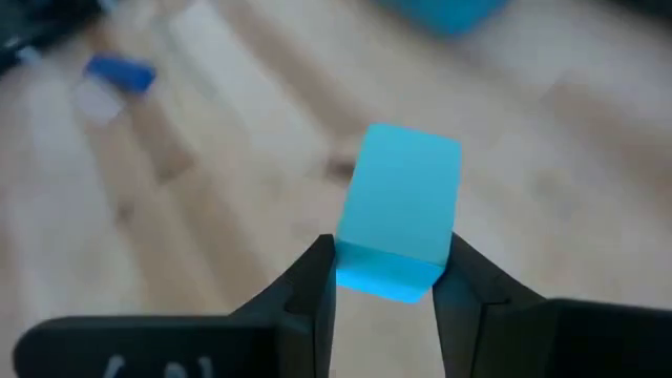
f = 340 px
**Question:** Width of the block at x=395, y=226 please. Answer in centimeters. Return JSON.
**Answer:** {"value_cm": 3.0}

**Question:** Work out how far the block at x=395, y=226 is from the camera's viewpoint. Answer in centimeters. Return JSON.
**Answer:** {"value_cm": 9.5}

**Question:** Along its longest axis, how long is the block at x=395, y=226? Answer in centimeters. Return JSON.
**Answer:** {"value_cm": 5.4}

